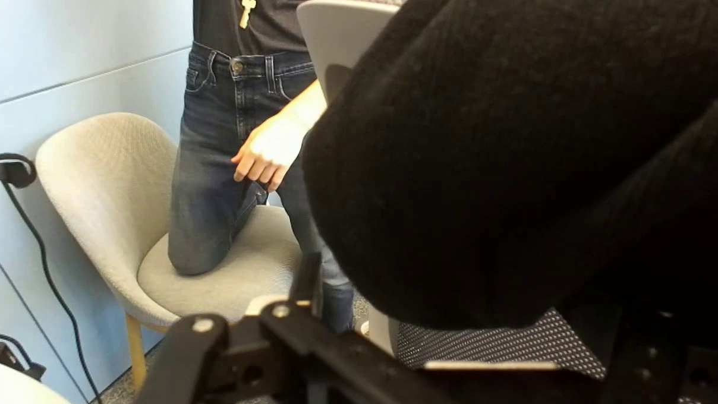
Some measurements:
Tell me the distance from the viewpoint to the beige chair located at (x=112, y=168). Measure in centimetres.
104.7 centimetres
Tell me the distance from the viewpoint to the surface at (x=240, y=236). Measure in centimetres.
119.0 centimetres
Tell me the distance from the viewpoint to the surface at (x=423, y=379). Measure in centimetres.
8.3 centimetres
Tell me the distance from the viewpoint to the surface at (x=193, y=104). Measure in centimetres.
82.8 centimetres
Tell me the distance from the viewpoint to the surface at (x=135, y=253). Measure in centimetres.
109.4 centimetres
